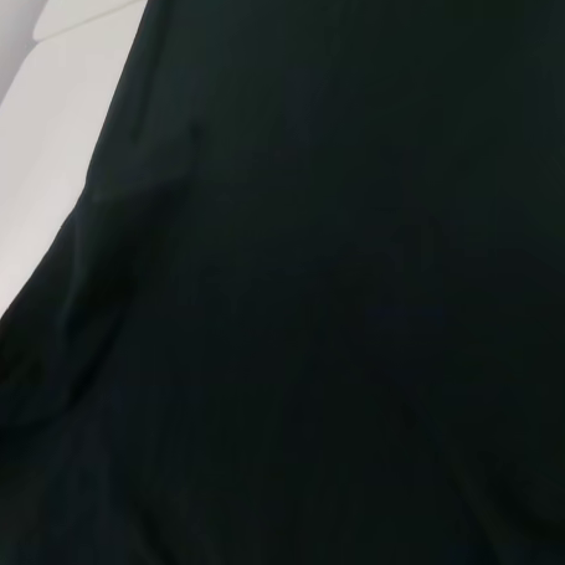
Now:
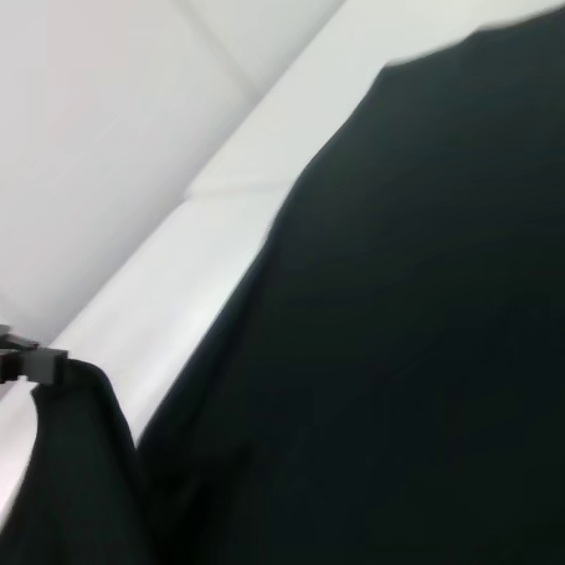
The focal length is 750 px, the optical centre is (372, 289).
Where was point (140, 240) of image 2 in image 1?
[1, 99]
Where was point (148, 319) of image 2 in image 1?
[23, 181]
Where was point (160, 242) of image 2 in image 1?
[19, 95]
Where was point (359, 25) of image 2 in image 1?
out of view
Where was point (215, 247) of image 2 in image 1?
[76, 86]
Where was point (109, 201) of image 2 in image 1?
out of view
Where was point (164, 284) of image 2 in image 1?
[32, 140]
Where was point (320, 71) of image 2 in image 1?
out of view
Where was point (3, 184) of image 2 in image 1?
out of view
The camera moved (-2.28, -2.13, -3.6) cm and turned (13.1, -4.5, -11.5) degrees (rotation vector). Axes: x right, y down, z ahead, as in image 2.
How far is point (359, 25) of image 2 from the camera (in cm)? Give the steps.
Same point in image 1: out of view, so can't triangulate
Estimated depth ≈ 93.6 cm
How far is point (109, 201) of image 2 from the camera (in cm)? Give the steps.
Same point in image 1: out of view, so can't triangulate
Estimated depth ≈ 89.6 cm
